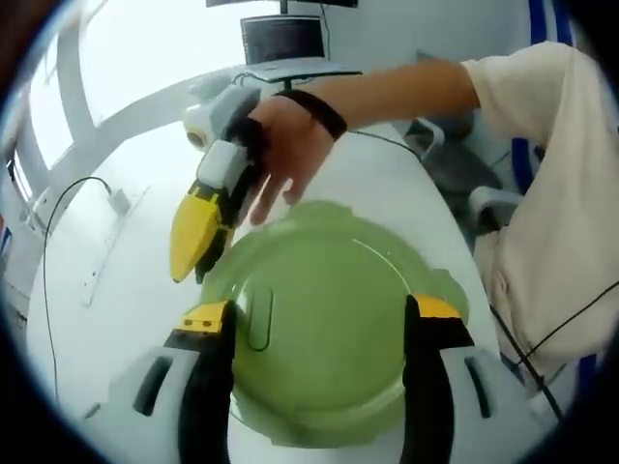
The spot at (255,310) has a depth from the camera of 0.120 m.
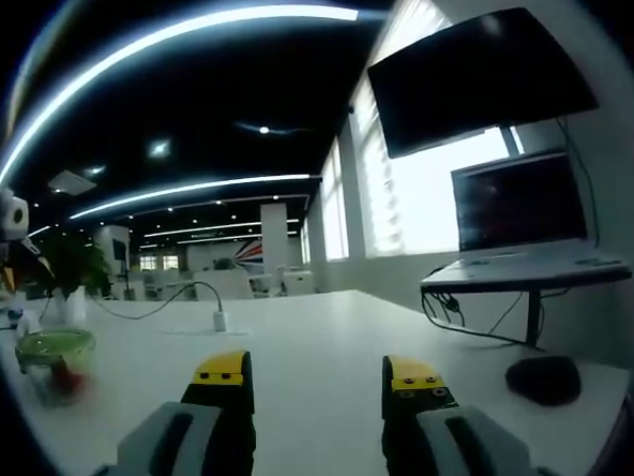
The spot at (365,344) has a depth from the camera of 0.372 m.
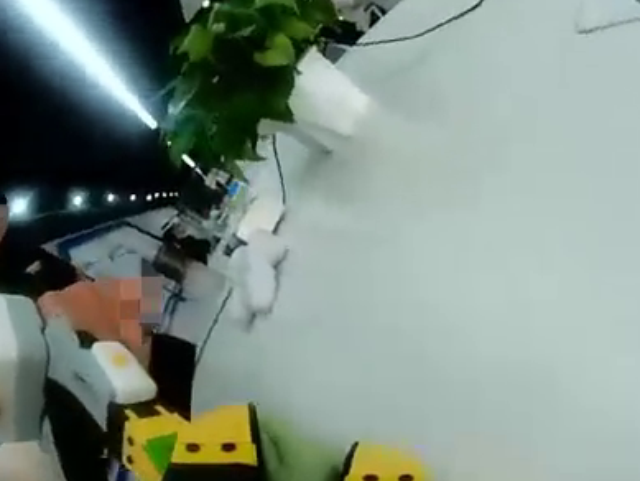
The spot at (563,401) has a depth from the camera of 0.089 m.
